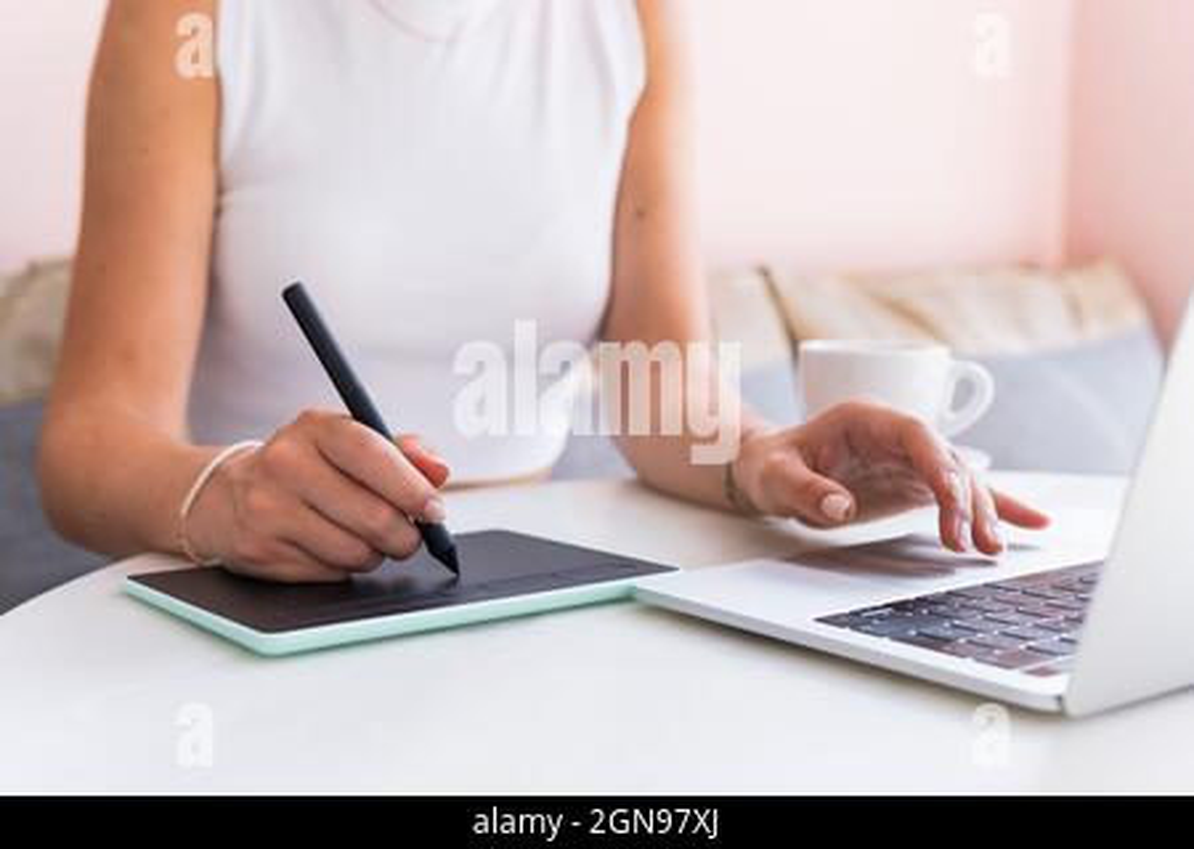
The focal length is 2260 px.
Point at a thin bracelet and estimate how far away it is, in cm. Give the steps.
Position in the image: (195, 497)
Edge pixels: (184, 553), (229, 447)
Size in pixels = √((229 − 184)² + (553 − 447)²) = 115 px
Real size ≈ 5.2 cm
Distance = focal length × real size / size in pixels = 2260 × 5.2 / 115 = 102.2 cm
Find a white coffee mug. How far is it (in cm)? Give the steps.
Position in the image: (895, 380)
Edge pixels: (799, 364), (993, 396)
Size in pixels = √((993 − 799)² + (396 − 364)²) = 197 px
Real size ≈ 10.6 cm
Distance = focal length × real size / size in pixels = 2260 × 10.6 / 197 = 121.6 cm
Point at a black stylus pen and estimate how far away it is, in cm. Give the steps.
Position in the image: (359, 401)
Edge pixels: (290, 287), (457, 577)
Size in pixels = √((457 − 290)² + (577 − 287)²) = 335 px
Real size ≈ 14.0 cm
Distance = focal length × real size / size in pixels = 2260 × 14.0 / 335 = 94.4 cm
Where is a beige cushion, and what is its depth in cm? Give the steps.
Position in the image: (964, 306)
Edge pixels: (778, 303), (1144, 309)
Size in pixels = √((1144 − 778)² + (309 − 303)²) = 366 px
Real size ≈ 34.6 cm
Distance = focal length × real size / size in pixels = 2260 × 34.6 / 366 = 213.7 cm
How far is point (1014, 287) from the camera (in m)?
2.185
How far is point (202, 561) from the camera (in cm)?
100.6
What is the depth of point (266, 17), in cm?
132.2
